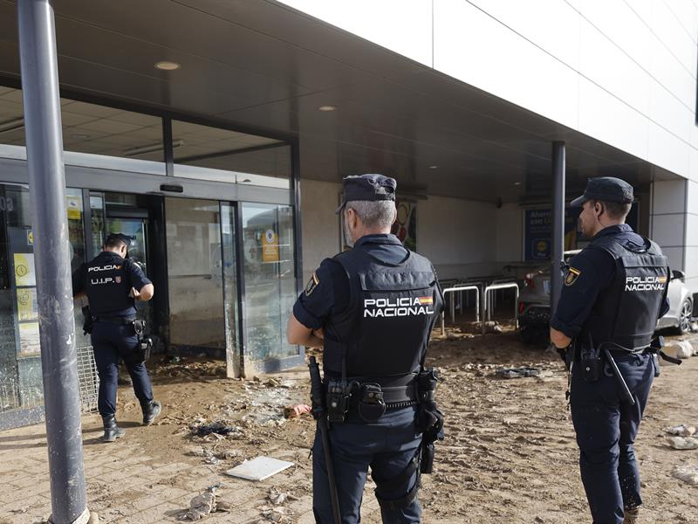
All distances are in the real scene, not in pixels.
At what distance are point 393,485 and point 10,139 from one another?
4.64 metres

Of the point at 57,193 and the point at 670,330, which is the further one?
the point at 670,330

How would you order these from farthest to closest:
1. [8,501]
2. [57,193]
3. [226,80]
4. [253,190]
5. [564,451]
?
[253,190]
[226,80]
[564,451]
[8,501]
[57,193]

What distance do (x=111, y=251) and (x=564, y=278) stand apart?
12.0 ft

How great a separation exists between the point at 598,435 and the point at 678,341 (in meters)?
6.96

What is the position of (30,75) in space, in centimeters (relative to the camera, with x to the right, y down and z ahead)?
(-155, -91, 260)

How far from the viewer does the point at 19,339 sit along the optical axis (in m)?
4.96

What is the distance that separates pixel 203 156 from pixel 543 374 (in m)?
5.10

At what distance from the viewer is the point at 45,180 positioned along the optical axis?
2.64 metres

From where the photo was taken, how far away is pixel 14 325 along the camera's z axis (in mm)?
4913

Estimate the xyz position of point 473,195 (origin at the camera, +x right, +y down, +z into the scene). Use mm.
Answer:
(3886, -2085, 16549)

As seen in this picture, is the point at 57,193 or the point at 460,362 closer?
the point at 57,193

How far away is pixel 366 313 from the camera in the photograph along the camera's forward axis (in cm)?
212

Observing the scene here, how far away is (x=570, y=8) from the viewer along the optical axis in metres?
7.28

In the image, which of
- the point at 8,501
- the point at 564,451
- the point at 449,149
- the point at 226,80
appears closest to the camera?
the point at 8,501

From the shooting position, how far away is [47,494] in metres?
3.56

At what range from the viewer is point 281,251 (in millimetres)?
7433

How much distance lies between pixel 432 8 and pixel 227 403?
4.48 meters

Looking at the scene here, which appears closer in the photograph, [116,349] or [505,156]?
[116,349]

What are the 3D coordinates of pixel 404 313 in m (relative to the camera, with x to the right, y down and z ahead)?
(0.23, 0.21, 2.19)

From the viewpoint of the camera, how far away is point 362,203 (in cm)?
228

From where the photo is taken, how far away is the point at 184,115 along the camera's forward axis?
20.5ft

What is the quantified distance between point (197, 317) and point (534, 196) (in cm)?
1293
